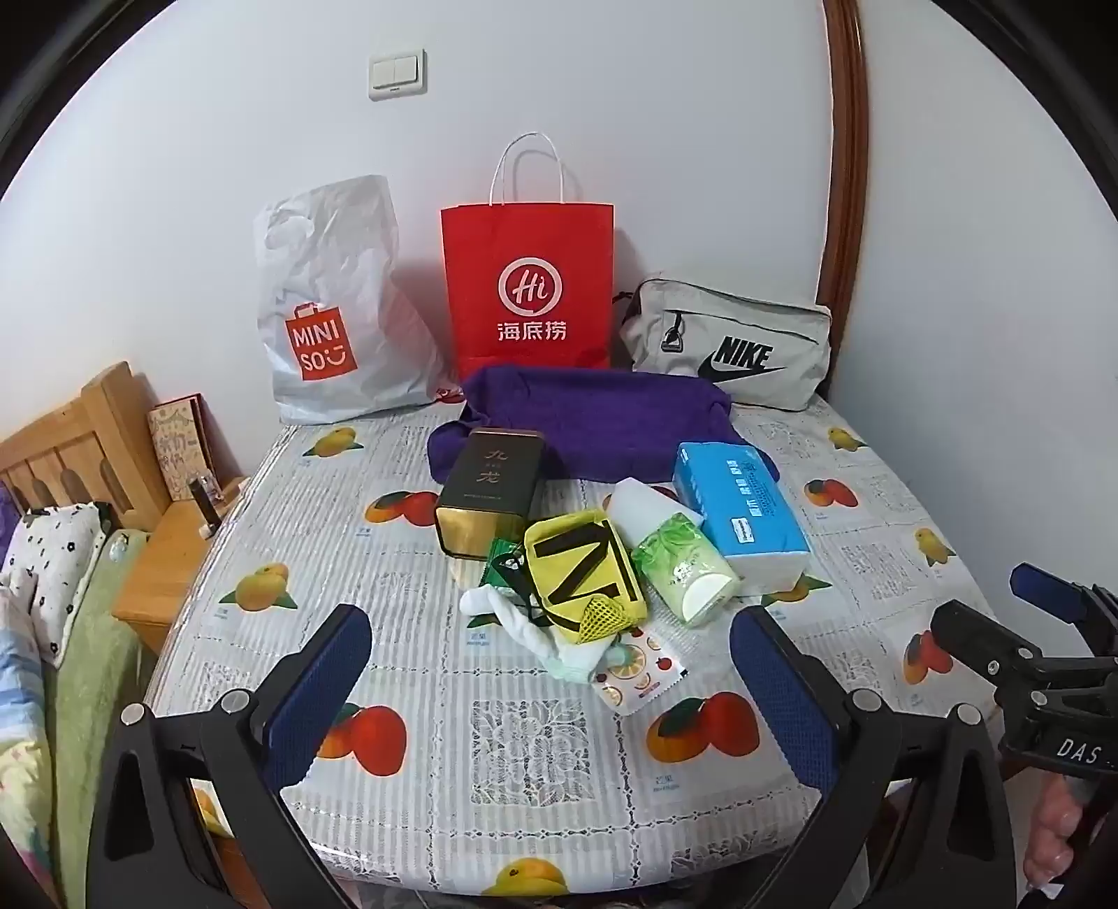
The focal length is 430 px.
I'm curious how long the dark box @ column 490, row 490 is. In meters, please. Best guess, 0.129 m.
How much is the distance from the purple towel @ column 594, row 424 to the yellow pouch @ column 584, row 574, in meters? Around 0.276 m.
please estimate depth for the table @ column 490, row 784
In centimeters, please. 22.3 cm from the camera.
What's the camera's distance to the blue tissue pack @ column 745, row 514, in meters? I'd estimate 0.336 m.
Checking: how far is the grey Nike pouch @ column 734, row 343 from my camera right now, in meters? Maybe 0.568 m.
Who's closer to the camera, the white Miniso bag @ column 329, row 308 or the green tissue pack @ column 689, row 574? The nearer one is the green tissue pack.
